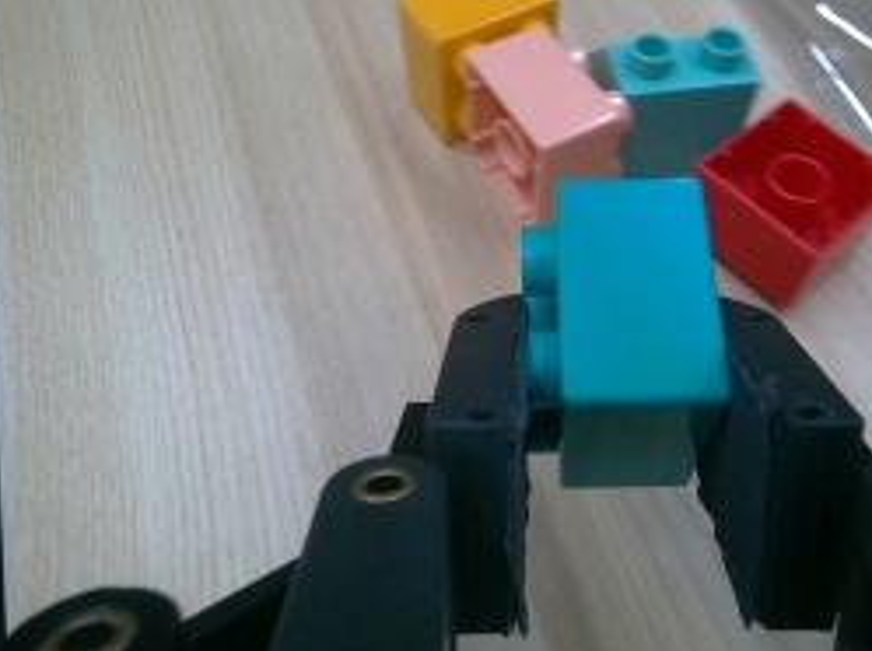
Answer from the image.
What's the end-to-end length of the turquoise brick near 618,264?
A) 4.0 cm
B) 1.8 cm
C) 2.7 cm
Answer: A)
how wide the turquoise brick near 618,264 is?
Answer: 2.3 cm
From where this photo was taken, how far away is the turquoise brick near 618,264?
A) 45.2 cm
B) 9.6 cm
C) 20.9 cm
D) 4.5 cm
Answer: B)
